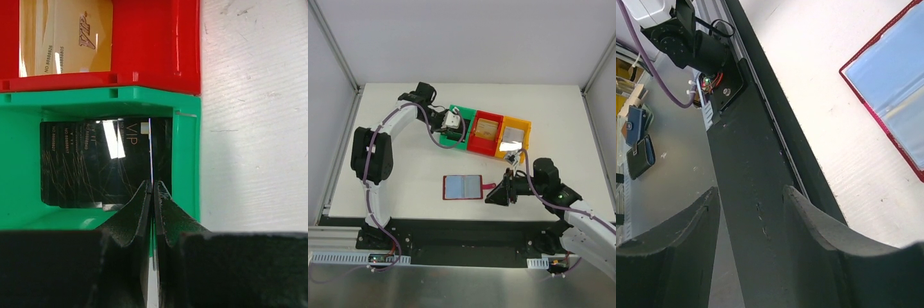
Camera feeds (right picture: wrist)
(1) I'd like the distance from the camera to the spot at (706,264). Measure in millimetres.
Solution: about 109 mm
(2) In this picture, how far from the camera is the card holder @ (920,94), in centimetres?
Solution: about 24.8 cm
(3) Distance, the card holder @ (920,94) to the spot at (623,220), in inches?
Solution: about 27.2 in
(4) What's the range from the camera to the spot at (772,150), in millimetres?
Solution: about 362 mm
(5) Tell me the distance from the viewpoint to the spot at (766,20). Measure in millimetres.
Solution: about 444 mm
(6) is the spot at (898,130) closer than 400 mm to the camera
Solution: yes
